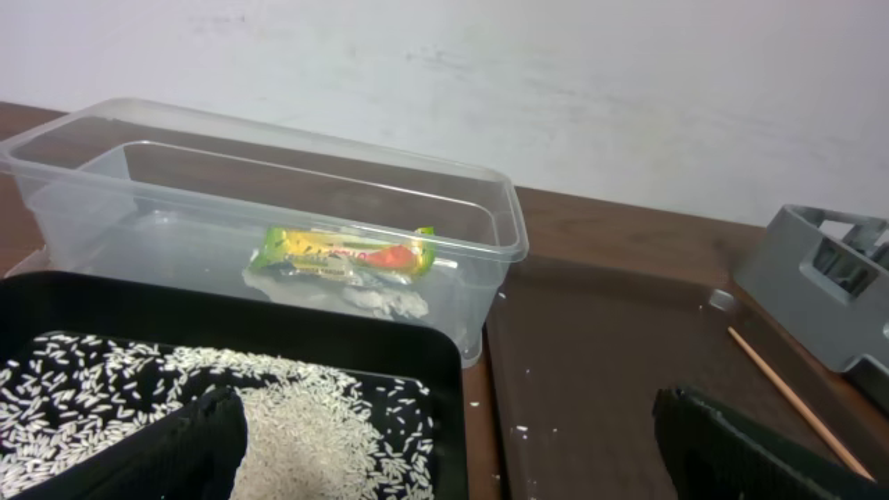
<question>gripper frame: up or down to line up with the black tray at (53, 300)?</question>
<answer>Down.</answer>
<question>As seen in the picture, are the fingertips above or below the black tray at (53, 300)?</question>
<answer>Below.</answer>
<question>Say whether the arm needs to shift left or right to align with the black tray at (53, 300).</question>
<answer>Left.</answer>
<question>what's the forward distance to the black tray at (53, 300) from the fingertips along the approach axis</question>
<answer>15.8 cm.</answer>
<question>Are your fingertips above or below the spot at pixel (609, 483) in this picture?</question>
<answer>Above.</answer>
